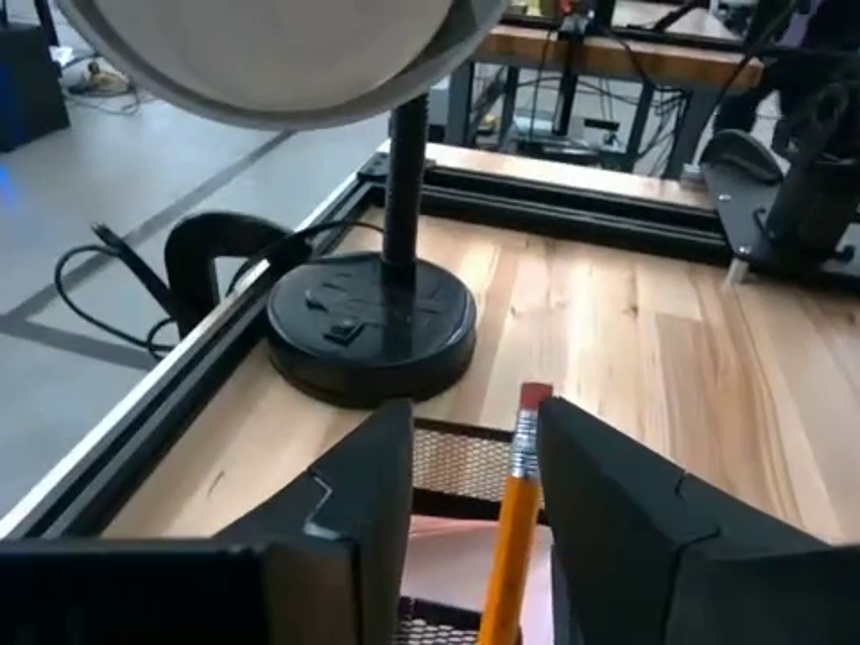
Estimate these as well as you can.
Query: What side-to-side motion aligns the claw with the orange pencil at pixel x=524, y=486?
Result: Should be 9 mm to the right.
Query: wrist view, fingers at the orange pencil at pixel x=524, y=486, up or down?
Result: The answer is down.
